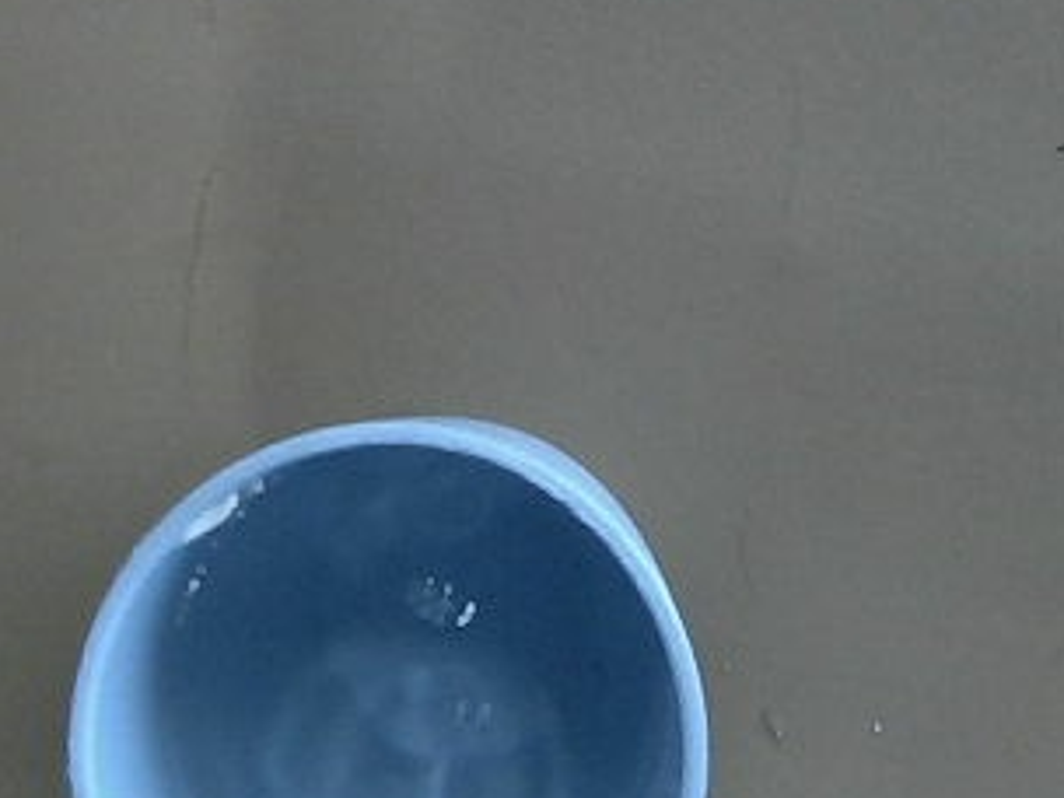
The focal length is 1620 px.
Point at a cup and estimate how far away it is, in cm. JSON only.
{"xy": [390, 750], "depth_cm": 27.9}
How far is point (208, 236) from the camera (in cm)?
30.6
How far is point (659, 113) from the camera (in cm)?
30.1
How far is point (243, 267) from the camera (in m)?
0.306
